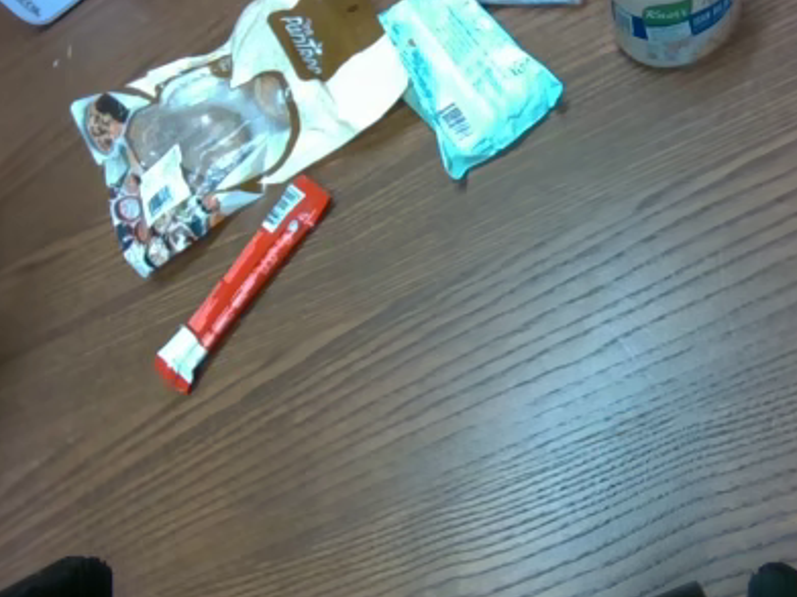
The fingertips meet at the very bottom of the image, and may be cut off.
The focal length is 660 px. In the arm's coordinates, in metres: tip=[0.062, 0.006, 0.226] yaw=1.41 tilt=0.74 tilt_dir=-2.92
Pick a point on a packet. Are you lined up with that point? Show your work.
Packet: pixel (213, 129)
Where the gripper would land if lowered vertically: (594, 543)
Error right in the image ≈ -0.234 m
Error up in the image ≈ 0.264 m
Image right, in the arm's axes = (cos(yaw), sin(yaw)) = (cos(1.41), sin(1.41)) = (0.160, 0.987)
Image up, in the arm's axes = (-sin(yaw), cos(yaw)) = (-0.987, 0.160)
Move = error right × image right + error up × image up = -0.234 × (0.160, 0.987) + 0.264 × (-0.987, 0.160) = (-0.298, -0.189) m
Goal = tip + move = (0.062, 0.006) + (-0.298, -0.189) = (-0.236, -0.183) m
Length of the move = √((-0.298)² + (-0.189)²) = 0.353 m
Lined up (within 0.02 m)? 0.353 ≥ 0.02, so no
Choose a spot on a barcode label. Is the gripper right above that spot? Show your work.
Barcode label: pixel (294, 194)
Where the gripper would land if lowered vertically: (594, 543)
Error right in the image ≈ -0.176 m
Error up in the image ≈ 0.213 m
Image right, in the arm's axes = (cos(yaw), sin(yaw)) = (cos(1.41), sin(1.41)) = (0.160, 0.987)
Image up, in the arm's axes = (-sin(yaw), cos(yaw)) = (-0.987, 0.160)
Move = error right × image right + error up × image up = -0.176 × (0.160, 0.987) + 0.213 × (-0.987, 0.160) = (-0.238, -0.140) m
Goal = tip + move = (0.062, 0.006) + (-0.238, -0.140) = (-0.176, -0.134) m
Length of the move = √((-0.238)² + (-0.140)²) = 0.276 m
Lined up (within 0.02 m)? 0.276 ≥ 0.02, so no
